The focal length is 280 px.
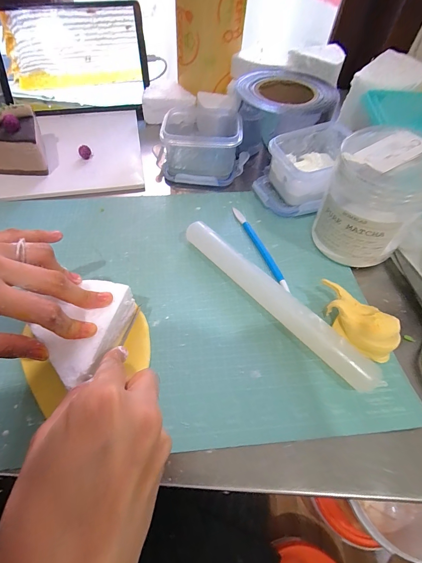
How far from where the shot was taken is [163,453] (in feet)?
0.457

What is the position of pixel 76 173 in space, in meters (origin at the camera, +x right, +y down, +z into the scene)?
(-0.192, -0.153, 0.391)

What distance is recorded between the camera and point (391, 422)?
230 millimetres

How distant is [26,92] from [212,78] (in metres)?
0.304

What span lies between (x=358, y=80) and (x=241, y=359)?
1.482 feet

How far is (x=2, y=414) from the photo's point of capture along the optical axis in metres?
0.213

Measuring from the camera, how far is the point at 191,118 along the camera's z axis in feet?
1.308

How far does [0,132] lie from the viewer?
1.099 feet

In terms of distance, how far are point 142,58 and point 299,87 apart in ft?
0.882

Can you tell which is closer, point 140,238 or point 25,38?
point 140,238

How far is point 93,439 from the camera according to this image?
0.385ft

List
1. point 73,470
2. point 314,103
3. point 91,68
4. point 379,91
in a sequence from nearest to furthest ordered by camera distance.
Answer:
1. point 73,470
2. point 314,103
3. point 379,91
4. point 91,68

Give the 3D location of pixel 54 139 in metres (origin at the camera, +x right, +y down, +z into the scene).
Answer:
(-0.245, -0.222, 0.430)

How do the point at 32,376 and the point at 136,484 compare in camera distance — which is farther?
the point at 32,376

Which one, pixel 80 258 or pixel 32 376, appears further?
pixel 80 258

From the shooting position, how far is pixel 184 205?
0.366 m

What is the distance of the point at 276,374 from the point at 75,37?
0.581m

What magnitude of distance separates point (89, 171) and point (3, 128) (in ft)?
0.350

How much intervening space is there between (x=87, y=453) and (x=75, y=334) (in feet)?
0.317

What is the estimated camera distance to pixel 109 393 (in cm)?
12.7

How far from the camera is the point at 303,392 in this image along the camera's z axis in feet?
0.792

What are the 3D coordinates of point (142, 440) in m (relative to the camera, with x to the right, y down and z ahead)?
(-0.032, 0.073, 0.128)

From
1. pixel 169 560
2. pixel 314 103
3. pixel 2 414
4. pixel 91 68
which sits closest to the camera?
pixel 2 414
